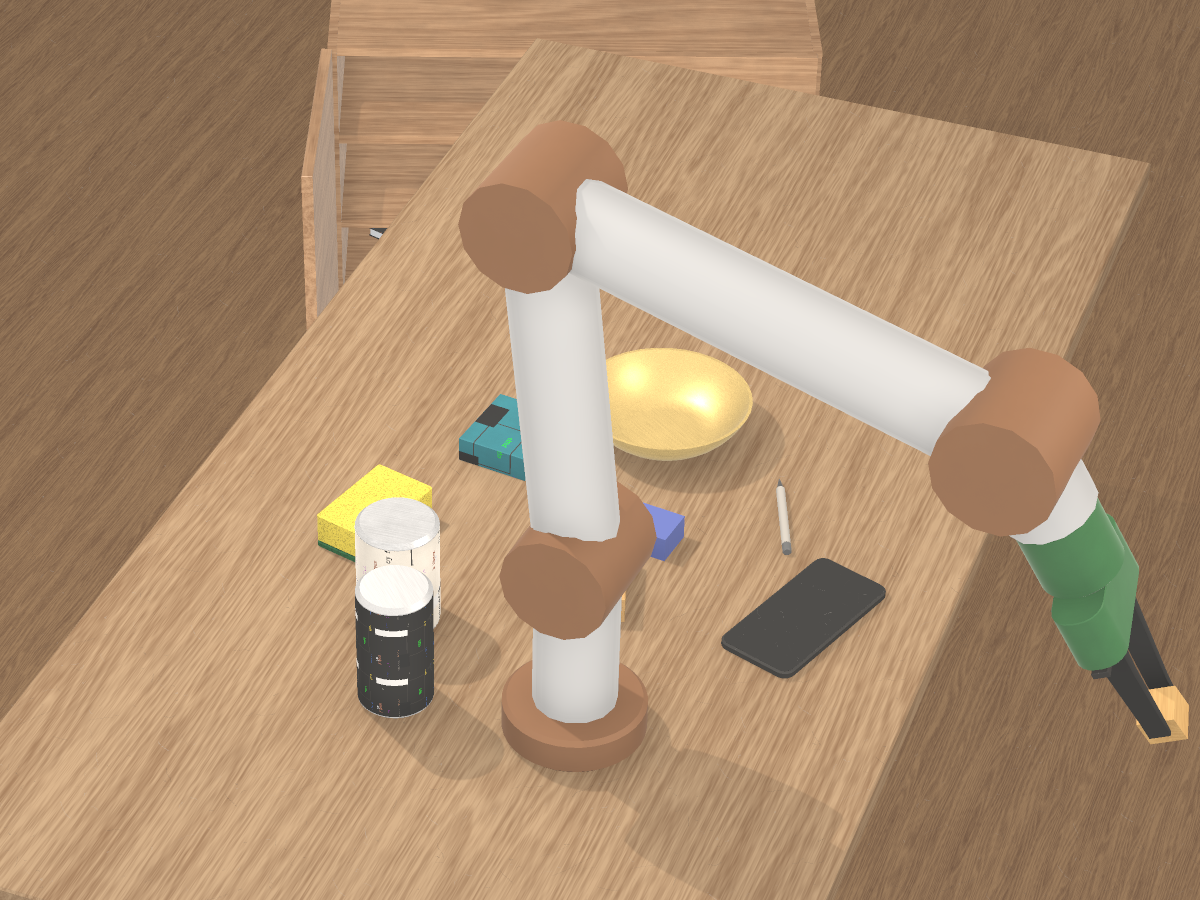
<question>Find the distance between the spot at (539, 749) and the camera.
a. 1.06 meters b. 0.66 meters c. 1.70 meters d. 2.72 meters</question>
<answer>d</answer>
<question>How far off is the can at (394, 641) from whoever took this picture?
a. 2.72 meters b. 5.32 meters c. 20.30 meters d. 10.39 meters</question>
<answer>a</answer>
<question>From the camera, how far is the phone at (803, 618)?
a. 2.89 meters b. 6.26 meters c. 13.56 meters d. 29.38 meters</question>
<answer>a</answer>
